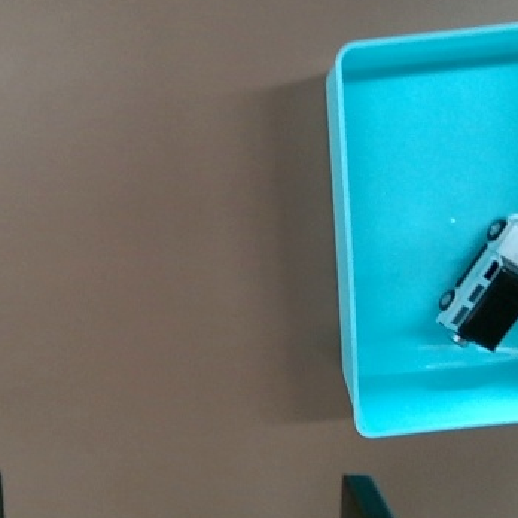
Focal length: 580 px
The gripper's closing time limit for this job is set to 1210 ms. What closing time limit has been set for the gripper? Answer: The gripper's closing time limit is set to 1210 ms.
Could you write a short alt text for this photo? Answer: A white and black toy vehicle lies in a turquoise bin on a plain brown surface.
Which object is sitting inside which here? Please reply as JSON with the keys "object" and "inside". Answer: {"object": "toy car", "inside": "turquoise bin"}
Hand frame: the turquoise bin at (343, 216)'s up/down offset from the tool axis? Give it in cm. A rough figure will do. Return JSON. Use signs: + is up. Answer: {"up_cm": 7}
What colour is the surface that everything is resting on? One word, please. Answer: Brown
